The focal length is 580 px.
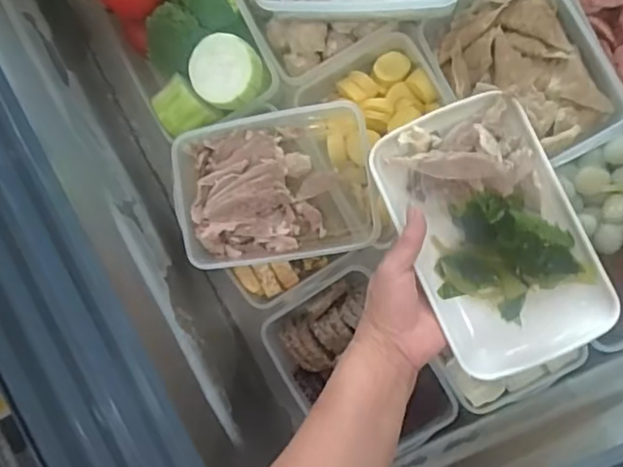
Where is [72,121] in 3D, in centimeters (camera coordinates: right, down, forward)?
(-21.3, -10.0, 51.9)

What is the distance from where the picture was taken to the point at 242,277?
58.3 centimetres

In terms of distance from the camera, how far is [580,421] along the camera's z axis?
458 millimetres

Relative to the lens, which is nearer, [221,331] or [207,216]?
[207,216]

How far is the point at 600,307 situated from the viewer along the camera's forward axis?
0.450 meters

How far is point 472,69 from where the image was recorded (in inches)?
21.88

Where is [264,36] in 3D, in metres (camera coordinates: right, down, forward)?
(-0.047, -0.199, 0.588)

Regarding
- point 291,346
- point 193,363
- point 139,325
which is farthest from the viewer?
point 291,346

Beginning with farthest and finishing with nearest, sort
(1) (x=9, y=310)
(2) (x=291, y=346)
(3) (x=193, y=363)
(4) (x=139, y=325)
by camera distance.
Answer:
(2) (x=291, y=346) → (3) (x=193, y=363) → (4) (x=139, y=325) → (1) (x=9, y=310)

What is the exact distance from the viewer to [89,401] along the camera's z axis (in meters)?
0.411

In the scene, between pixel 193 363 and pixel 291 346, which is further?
pixel 291 346

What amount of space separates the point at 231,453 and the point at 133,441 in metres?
0.107

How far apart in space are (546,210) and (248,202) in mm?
256

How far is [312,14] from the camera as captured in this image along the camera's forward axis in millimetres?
525

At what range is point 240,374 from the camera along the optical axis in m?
0.588

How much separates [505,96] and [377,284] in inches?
7.18

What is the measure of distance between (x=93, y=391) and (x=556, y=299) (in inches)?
14.01

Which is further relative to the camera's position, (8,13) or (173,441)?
(8,13)

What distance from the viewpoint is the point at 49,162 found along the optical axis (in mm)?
448

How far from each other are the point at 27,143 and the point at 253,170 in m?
0.189

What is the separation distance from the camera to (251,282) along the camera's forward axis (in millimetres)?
584

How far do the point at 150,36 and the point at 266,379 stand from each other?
370 millimetres

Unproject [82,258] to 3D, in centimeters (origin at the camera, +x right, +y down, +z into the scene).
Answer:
(-17.3, 1.9, 44.0)
